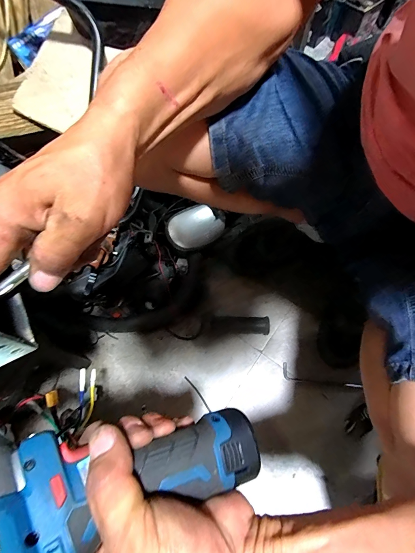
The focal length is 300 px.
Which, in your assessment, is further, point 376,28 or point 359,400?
point 376,28

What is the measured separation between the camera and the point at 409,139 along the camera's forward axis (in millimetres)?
271

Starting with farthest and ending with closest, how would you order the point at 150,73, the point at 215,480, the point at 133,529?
the point at 150,73 → the point at 215,480 → the point at 133,529

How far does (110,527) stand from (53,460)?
5.4 centimetres

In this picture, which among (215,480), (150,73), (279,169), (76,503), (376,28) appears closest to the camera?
(76,503)

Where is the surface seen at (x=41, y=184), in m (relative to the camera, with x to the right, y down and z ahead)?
(-0.100, -0.055, 0.182)

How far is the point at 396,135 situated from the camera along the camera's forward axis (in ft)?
0.932

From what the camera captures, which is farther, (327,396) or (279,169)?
(327,396)

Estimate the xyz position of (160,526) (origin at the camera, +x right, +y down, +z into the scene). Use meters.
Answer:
(-0.024, 0.128, 0.149)

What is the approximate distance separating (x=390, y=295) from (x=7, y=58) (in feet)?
2.664

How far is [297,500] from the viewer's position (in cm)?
47.6

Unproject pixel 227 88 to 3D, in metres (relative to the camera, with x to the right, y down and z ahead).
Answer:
(0.017, -0.167, 0.270)

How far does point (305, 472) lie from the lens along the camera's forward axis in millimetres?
503

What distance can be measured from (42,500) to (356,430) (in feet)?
1.688

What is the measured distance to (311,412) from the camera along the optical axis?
1.839 ft

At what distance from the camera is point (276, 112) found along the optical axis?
333 millimetres

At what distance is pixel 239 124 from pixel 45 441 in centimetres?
32.6

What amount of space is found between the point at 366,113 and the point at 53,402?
0.500 m

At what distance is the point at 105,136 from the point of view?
0.653 feet

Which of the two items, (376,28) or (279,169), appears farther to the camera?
(376,28)

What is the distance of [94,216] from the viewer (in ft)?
0.626

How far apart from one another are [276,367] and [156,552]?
471 mm

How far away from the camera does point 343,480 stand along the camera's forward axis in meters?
0.510
